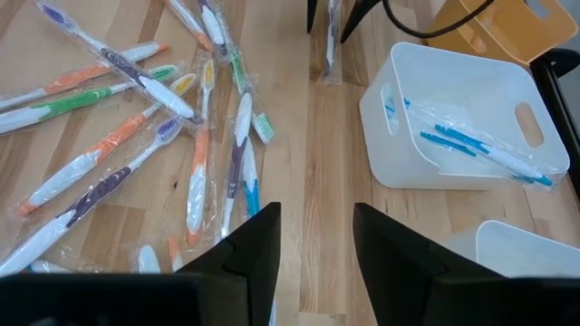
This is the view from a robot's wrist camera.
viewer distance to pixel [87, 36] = 28 cm.
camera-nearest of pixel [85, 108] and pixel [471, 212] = Pixel [85, 108].
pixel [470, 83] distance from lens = 37 cm.
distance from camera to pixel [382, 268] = 8 cm.
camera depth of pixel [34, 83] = 26 cm.
